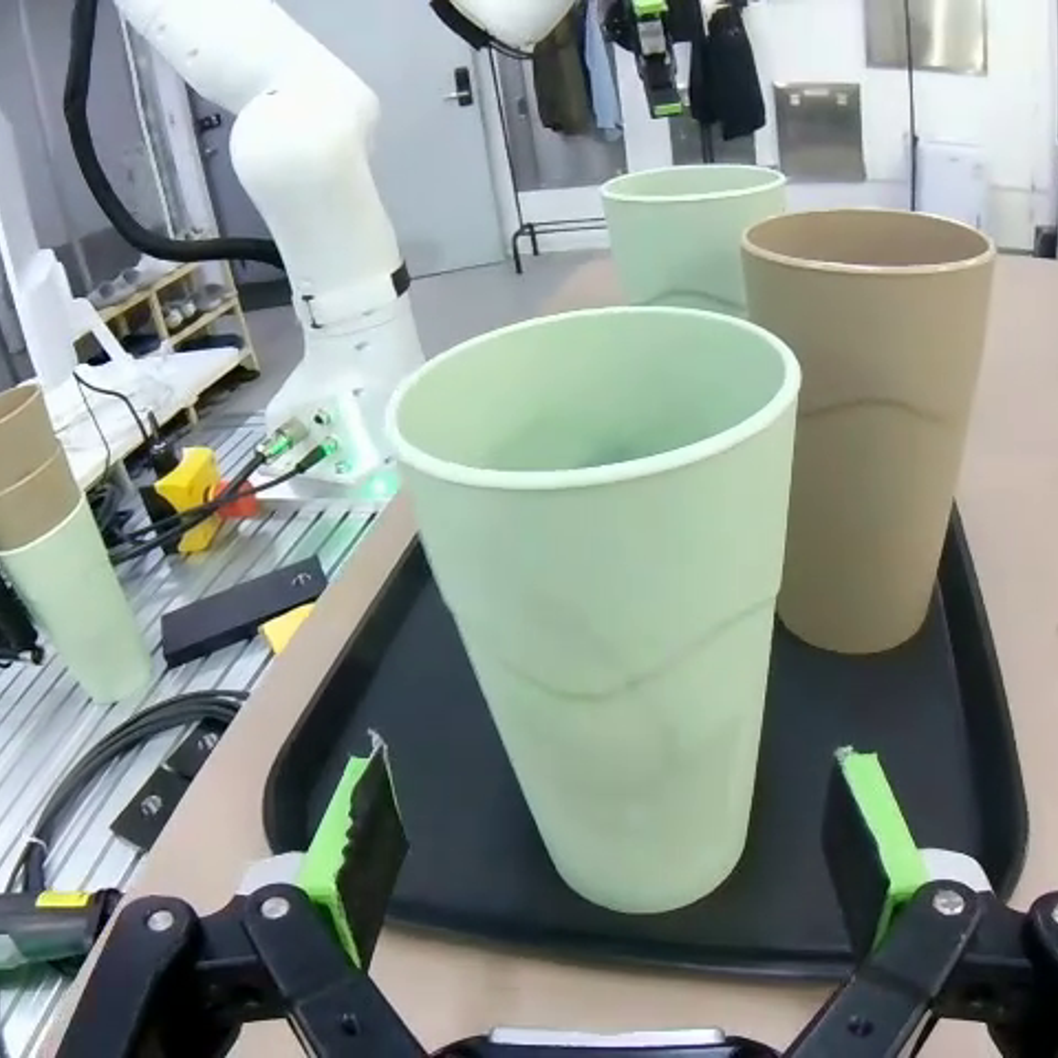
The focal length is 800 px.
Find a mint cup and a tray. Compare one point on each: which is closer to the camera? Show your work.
Mint cup: pixel (666, 508), depth ≈ 13.4 cm
Tray: pixel (922, 704), depth ≈ 27.8 cm
Comparison: 13.4 < 27.8
Closer to the camera: mint cup
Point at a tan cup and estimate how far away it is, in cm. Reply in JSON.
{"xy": [878, 296], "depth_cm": 21.3}
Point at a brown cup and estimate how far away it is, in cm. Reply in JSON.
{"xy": [1, 439], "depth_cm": 41.6}
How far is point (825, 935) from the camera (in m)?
0.207
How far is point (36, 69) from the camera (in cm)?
227.2
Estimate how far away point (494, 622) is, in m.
0.158
